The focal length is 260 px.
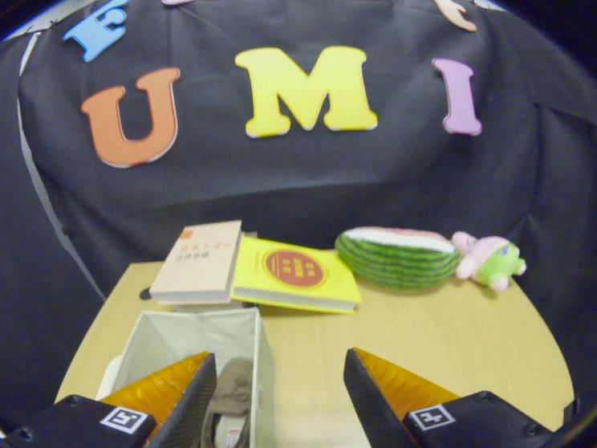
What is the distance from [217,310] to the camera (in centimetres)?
49.7

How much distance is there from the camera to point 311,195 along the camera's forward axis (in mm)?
757

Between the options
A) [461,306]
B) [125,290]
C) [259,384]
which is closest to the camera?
[259,384]

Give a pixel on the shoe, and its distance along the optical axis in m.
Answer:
(229,418), 0.299 m

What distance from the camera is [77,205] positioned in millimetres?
681

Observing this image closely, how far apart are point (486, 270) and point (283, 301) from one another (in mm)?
503

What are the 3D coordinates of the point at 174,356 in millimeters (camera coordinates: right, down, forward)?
(-226, 272, 381)

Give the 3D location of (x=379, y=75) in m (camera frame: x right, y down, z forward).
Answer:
(0.233, -0.490, 0.609)

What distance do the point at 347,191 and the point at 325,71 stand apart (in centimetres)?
40.8

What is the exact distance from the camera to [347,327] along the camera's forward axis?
1.628ft

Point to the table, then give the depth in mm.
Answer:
(462,345), 407 mm

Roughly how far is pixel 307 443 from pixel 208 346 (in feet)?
0.82

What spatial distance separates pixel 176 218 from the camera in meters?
0.75

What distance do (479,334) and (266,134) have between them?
0.77 m

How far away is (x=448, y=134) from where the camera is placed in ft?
2.23

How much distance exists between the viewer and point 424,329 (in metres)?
0.47

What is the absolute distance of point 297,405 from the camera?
32.9 centimetres

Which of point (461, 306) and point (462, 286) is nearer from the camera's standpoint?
point (461, 306)
